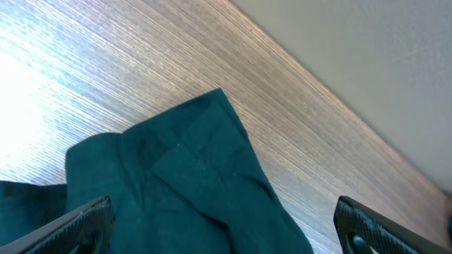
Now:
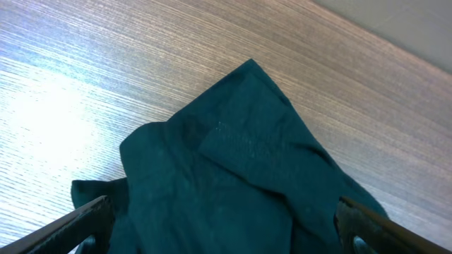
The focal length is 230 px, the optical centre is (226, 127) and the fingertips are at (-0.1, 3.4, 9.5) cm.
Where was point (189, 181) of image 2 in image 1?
[136, 199]
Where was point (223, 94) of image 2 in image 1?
[187, 115]
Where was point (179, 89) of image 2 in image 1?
[144, 101]
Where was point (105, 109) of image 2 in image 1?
[58, 106]
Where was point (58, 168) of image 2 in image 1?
out of view
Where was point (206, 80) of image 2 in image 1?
[172, 98]
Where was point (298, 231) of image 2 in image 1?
out of view
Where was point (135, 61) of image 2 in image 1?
[103, 63]
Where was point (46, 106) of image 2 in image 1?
out of view
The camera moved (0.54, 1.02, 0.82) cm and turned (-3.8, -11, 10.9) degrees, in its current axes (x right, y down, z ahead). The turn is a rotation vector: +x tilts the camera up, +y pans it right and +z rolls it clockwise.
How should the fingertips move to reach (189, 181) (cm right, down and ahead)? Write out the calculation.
Match in image 1: (136, 199)
Lens distortion: small
Without the rotation = (136, 199) rotated by (3.8, 11, -10.9) degrees = (197, 190)
Shift in y = 190 - 181 = 9 px, too small to triangulate
Depth ~ 20.9 cm
Right of the camera = (x - centre x) * depth / focal length = (189 - 226) * 20.9 / 230 = -3.4 cm
Down from the camera = (y - centre y) * depth / focal length = (181 - 127) * 20.9 / 230 = 4.9 cm
From the fingertips = (right, down, depth) - fingertips = (-3.4, 4.9, 20.9) - (-0.1, 3.4, 9.5) = (-3.3, 1.5, 11.4) cm
Between the fingers? no
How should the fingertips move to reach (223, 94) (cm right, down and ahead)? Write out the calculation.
Match in image 1: (187, 115)
Lens distortion: small
Without the rotation = (187, 115) rotated by (3.8, 11, -10.9) degrees = (228, 103)
Shift in y = 103 - 94 = 9 px, too small to triangulate
Depth ~ 25.2 cm
Right of the camera = (x - centre x) * depth / focal length = (223 - 226) * 25.2 / 230 = -0.3 cm
Down from the camera = (y - centre y) * depth / focal length = (94 - 127) * 25.2 / 230 = -3.6 cm
From the fingertips = (right, down, depth) - fingertips = (-0.3, -3.6, 25.2) - (-0.1, 3.4, 9.5) = (-0.2, -7.0, 15.7) cm
Between the fingers? no
